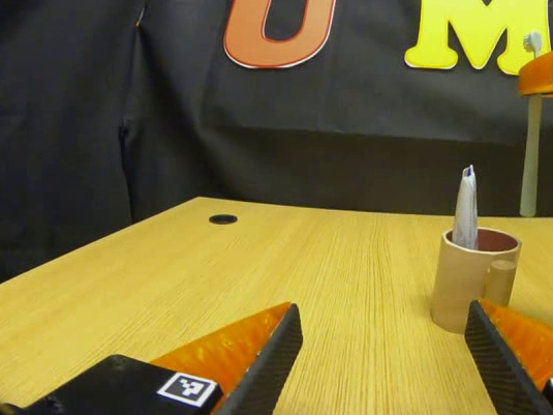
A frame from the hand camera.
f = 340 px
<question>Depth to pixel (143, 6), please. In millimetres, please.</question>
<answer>662 millimetres.</answer>
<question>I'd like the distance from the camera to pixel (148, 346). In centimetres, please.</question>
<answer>25.8 centimetres.</answer>
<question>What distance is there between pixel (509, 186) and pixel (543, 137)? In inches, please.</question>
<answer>5.7 inches.</answer>
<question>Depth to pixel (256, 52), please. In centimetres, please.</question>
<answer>65.9 centimetres.</answer>
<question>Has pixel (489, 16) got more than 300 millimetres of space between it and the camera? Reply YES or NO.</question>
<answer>YES.</answer>
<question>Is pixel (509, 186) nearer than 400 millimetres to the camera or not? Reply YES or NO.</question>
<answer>NO.</answer>
